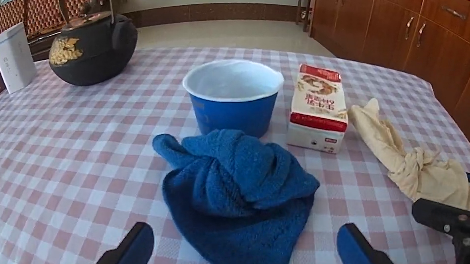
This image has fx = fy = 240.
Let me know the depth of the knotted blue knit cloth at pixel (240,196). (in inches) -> roughly 5.7 inches
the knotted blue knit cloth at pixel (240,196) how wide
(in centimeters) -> roughly 9.3 centimeters
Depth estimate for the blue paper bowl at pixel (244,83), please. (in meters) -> roughly 0.233 meters
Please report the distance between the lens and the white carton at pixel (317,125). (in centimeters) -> roughly 19.5 centimeters
